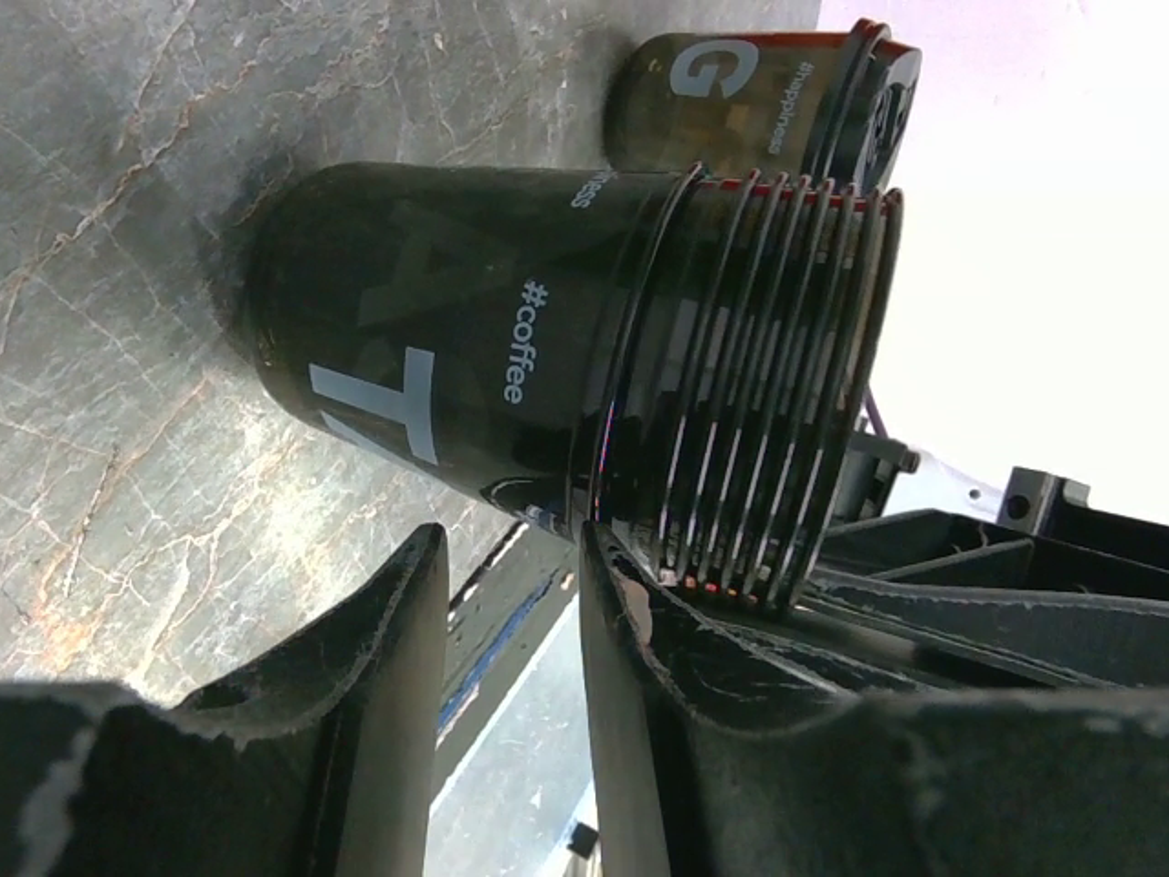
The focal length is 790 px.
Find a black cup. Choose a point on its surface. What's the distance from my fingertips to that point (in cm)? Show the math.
Where the fingertips would meet: at (509, 540), depth ≈ 14.9 cm
Black cup: at (737, 101), depth ≈ 28.7 cm
Forward = object depth - fingertip depth = 28.7 - 14.9 = 13.8 cm
Right of the fingertips ≈ 8.1 cm
Down from the fingertips ≈ -14.3 cm
Distance = sqrt(forward^2 + right^2 + down^2) = sqrt(13.8^2 + 8.1^2 + (-14.3)^2) = 21.5 cm
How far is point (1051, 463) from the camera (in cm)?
72.5
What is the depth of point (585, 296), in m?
0.137
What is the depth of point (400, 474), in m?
0.279
